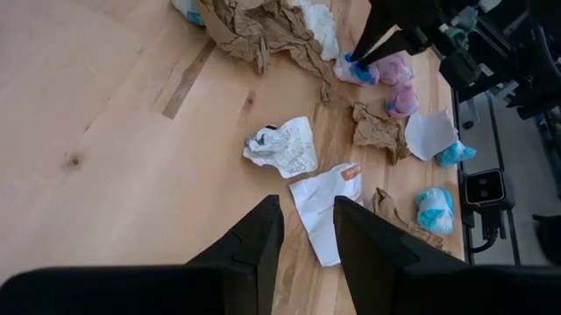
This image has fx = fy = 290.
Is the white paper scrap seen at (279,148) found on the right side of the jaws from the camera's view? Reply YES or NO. NO
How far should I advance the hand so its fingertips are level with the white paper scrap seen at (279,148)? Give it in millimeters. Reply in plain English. 136 millimetres more.
